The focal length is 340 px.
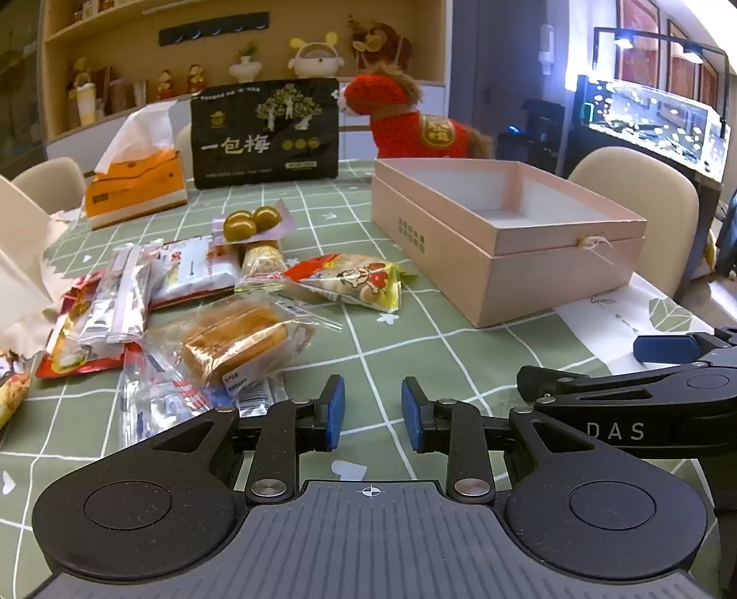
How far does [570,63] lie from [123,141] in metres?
2.335

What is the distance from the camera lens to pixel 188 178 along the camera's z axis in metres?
0.488

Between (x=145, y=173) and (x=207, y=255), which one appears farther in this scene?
(x=145, y=173)

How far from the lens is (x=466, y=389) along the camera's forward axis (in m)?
0.172

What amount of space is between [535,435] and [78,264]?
1.412 feet

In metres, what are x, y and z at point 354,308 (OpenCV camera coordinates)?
(-0.010, 0.002, 0.229)

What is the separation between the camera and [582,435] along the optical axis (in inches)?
2.75

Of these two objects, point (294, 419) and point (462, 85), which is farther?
point (462, 85)

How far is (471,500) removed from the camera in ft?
0.188

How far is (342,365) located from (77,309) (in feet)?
0.701

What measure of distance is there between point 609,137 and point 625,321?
197.6 centimetres

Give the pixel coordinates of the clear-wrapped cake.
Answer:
[239, 341]

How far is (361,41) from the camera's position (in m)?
1.178

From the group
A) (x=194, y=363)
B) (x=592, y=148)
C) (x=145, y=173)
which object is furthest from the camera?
(x=592, y=148)

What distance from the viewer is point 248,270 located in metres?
0.239

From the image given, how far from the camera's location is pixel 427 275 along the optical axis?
0.258 metres

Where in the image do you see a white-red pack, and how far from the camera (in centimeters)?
[193,271], 23.8 centimeters

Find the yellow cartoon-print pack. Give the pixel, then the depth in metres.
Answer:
(363,281), 0.223 metres

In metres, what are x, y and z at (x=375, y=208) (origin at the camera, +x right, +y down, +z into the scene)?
(0.006, -0.099, 0.345)

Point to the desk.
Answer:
(414, 332)

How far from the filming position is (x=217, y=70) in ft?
3.559
